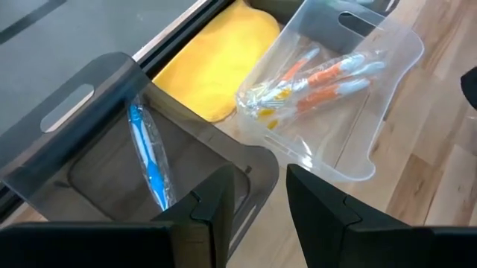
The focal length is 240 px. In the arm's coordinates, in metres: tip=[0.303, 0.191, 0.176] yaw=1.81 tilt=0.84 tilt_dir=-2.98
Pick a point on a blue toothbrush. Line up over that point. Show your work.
Blue toothbrush: at (136, 120)
Going straight down, the gripper lands at: (239, 225)
Gap right in the image ≈ -0.117 m
Gap up in the image ≈ 0.109 m
Image right, in the arm's axes = (cos(yaw), sin(yaw)) = (cos(1.81), sin(1.81)) = (-0.237, 0.972)
Image up, in the arm's axes = (-sin(yaw), cos(yaw)) = (-0.972, -0.237)
Move = gap right · image right + gap up · image up = -0.117 · (-0.237, 0.972) + 0.109 · (-0.972, -0.237) = (-0.078, -0.140) m
Target = tip + move = (0.303, 0.191) + (-0.078, -0.140) = (0.225, 0.051) m
Length of the move = √((-0.078)² + (-0.140)²) = 0.160 m
Lined up to begin with (within 0.02 m)? 0.160 ≥ 0.02, so no
